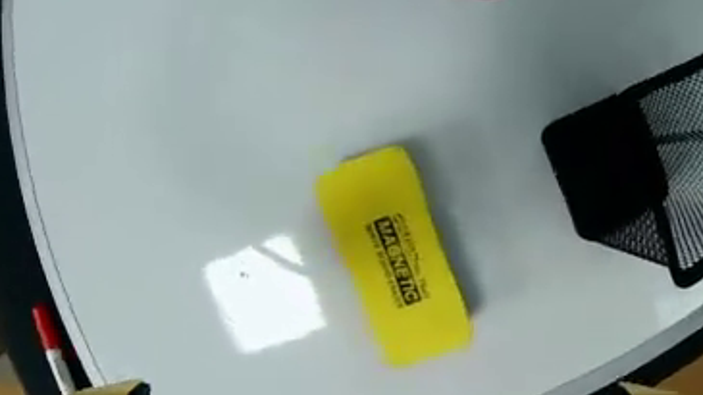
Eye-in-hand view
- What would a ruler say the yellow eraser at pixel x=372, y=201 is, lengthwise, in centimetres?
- 10.7 cm
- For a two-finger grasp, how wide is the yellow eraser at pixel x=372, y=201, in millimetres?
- 46 mm
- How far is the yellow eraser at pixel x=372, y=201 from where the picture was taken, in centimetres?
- 19.7 cm
